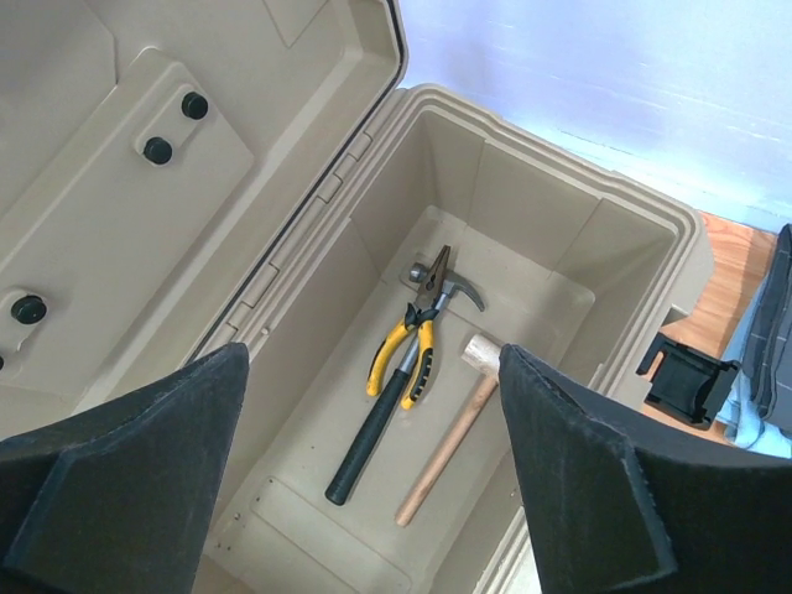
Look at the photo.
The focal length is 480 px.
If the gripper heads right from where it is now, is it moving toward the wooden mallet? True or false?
true

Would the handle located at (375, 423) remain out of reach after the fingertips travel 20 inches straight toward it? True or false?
false

